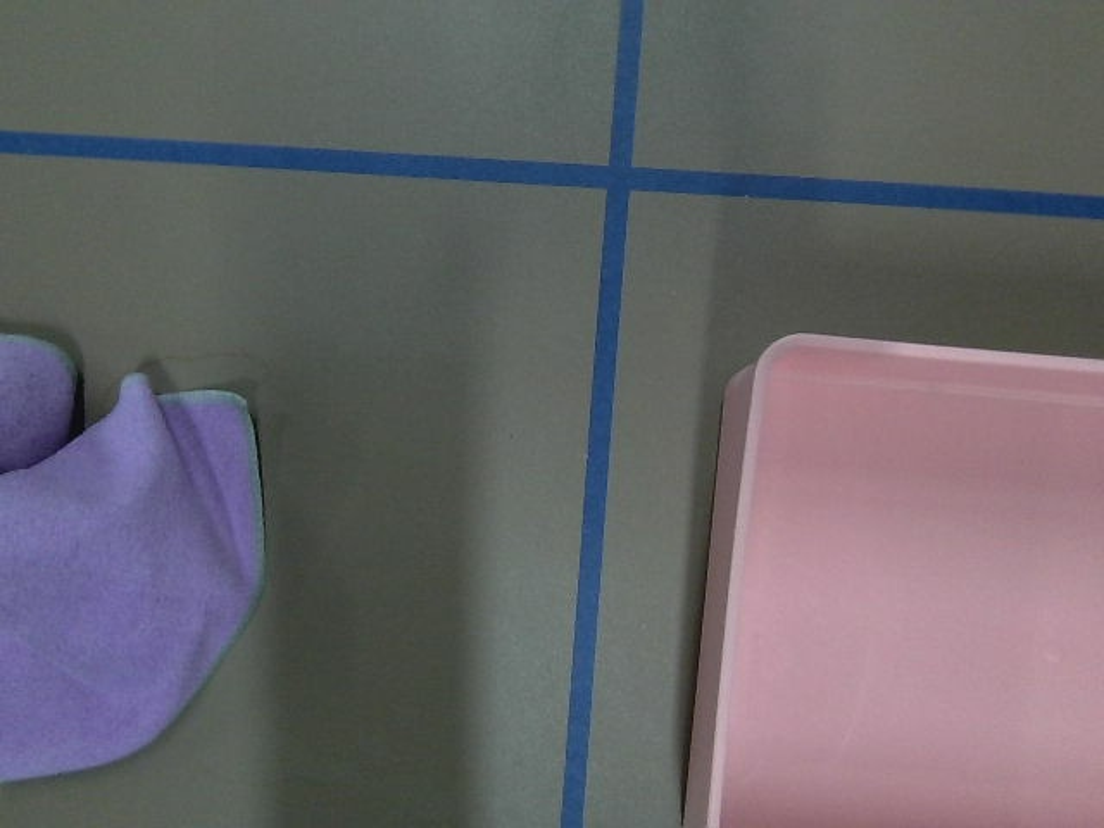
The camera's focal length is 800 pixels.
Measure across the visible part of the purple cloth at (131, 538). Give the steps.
Real size ≈ 16.9 cm
Edges: (131, 376), (131, 751)
Size in the image = 751 - 376 = 375 px
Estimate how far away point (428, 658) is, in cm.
36.3
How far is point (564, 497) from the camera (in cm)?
35.8
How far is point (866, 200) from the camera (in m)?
0.35
